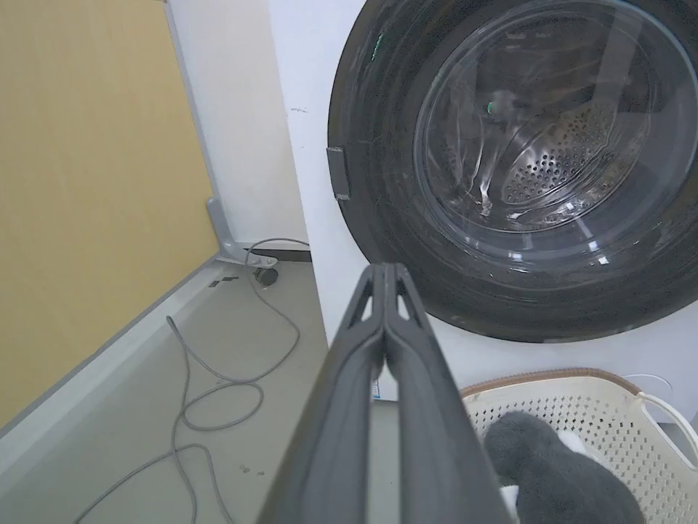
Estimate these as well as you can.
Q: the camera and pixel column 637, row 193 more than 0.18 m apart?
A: yep
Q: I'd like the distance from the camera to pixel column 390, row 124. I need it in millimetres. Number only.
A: 388
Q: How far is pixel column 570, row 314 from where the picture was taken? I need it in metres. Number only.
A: 0.427
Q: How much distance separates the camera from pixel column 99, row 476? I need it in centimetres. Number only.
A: 67.0
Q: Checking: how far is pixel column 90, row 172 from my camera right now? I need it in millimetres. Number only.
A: 783
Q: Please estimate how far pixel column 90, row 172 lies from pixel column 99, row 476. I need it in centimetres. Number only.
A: 58.4
